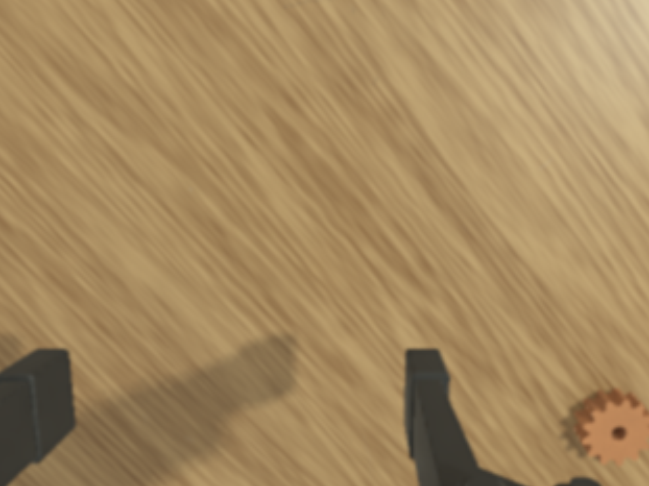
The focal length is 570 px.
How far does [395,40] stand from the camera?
0.607ft

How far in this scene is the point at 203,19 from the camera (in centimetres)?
18.9

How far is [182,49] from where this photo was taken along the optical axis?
0.191m

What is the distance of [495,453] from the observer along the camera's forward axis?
218 mm

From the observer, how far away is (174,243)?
20.8 centimetres

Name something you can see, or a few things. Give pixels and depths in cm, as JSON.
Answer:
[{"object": "gear", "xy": [614, 426], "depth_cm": 20.1}]

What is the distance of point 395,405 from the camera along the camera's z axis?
21.6 cm

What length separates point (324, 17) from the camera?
7.30 inches
